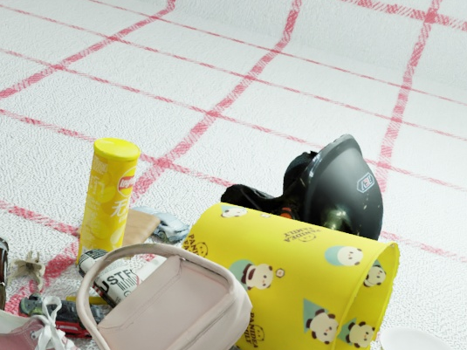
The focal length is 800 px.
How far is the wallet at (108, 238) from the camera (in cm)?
138.3
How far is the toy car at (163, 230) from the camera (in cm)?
143.7
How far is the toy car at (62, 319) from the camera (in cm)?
111.7
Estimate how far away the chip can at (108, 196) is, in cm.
123.9
